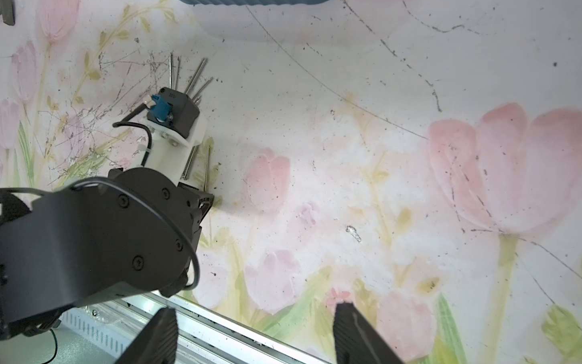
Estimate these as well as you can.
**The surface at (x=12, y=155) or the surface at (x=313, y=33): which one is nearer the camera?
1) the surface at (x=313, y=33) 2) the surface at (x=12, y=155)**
1

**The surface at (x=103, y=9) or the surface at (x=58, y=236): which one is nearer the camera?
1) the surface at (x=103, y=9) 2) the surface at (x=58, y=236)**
2

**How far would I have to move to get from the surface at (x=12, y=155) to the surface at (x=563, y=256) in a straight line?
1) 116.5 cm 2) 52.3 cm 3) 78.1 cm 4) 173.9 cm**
3

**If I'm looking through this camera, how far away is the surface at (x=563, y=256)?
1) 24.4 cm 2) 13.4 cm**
1

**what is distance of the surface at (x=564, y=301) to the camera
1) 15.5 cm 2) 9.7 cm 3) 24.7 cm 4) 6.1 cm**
3

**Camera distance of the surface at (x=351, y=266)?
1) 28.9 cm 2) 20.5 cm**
1

